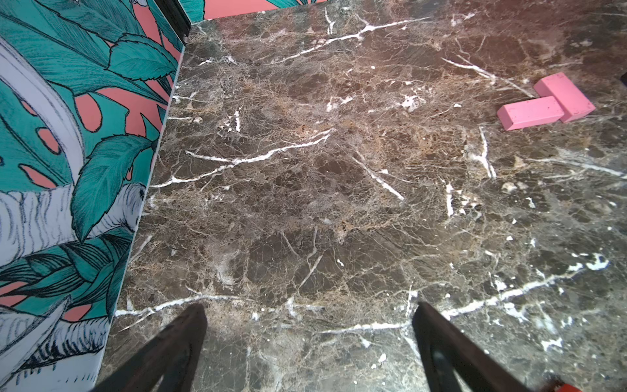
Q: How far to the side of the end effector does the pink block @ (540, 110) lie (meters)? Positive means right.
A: 0.295
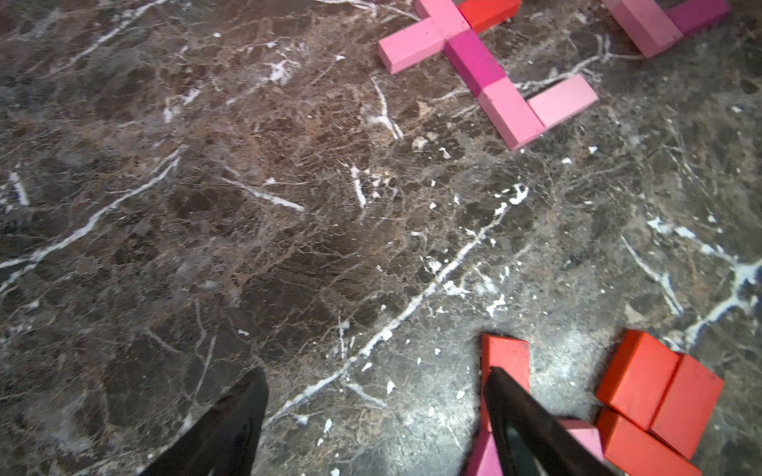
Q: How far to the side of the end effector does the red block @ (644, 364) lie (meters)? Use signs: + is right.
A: 0.200
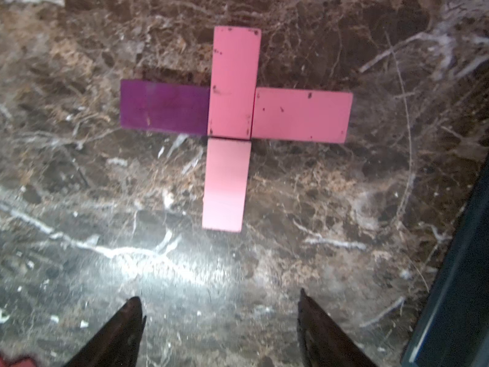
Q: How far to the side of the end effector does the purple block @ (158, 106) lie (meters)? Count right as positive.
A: -0.041
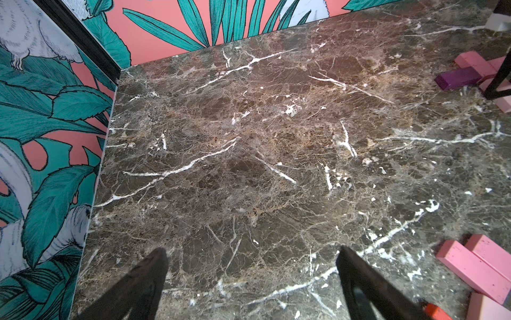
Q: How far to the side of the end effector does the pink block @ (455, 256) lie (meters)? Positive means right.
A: 0.255
